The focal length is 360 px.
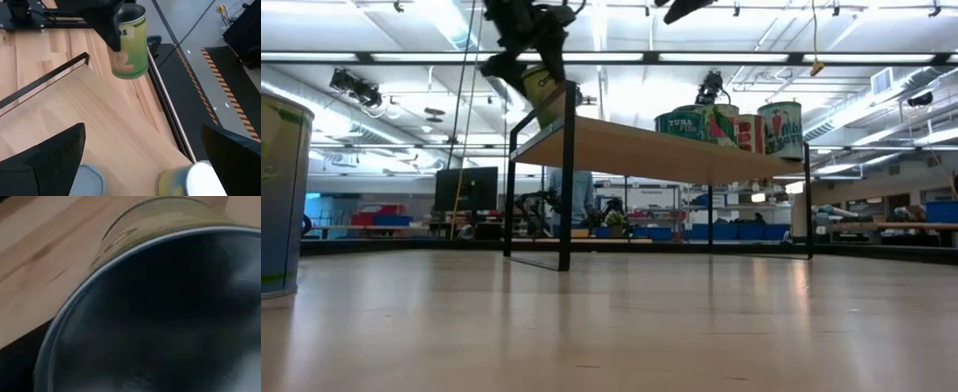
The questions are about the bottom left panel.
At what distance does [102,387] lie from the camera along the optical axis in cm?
7.1

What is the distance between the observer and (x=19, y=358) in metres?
0.08

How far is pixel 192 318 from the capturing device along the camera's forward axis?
6.8cm

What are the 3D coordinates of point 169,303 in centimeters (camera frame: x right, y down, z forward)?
(0.7, 0.2, 6.7)

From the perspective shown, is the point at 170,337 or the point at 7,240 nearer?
the point at 170,337

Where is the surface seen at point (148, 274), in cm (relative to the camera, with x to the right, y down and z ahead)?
(0.3, -0.3, 6.5)

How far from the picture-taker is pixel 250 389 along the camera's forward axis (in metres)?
0.07

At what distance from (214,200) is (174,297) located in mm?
339

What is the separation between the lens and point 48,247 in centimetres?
36.4

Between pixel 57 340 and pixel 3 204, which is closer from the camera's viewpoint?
pixel 57 340

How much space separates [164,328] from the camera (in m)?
0.07

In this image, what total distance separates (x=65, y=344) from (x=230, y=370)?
32 mm

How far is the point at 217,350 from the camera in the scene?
0.07 m

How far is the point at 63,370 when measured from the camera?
0.07 meters

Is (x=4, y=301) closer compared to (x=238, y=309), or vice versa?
(x=238, y=309)

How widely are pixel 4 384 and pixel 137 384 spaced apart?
0.077 ft

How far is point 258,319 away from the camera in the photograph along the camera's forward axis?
0.07 metres

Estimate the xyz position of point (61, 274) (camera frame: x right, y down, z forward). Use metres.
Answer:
(-0.065, -0.020, 0.361)

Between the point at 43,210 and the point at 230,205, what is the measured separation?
208 mm
